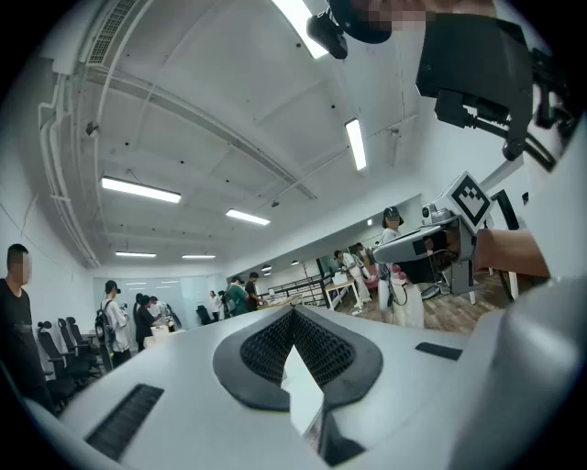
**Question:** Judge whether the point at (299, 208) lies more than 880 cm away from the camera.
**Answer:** No

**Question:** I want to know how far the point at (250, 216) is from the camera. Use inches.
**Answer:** Somewhere near 119.5 in.

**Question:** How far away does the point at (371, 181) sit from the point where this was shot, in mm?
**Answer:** Maybe 3355 mm.

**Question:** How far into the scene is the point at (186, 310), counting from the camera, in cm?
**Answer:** The camera is 414.5 cm from the point at (186, 310).

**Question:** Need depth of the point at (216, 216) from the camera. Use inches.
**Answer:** It's about 158.1 in away.

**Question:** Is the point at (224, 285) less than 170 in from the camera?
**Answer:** No

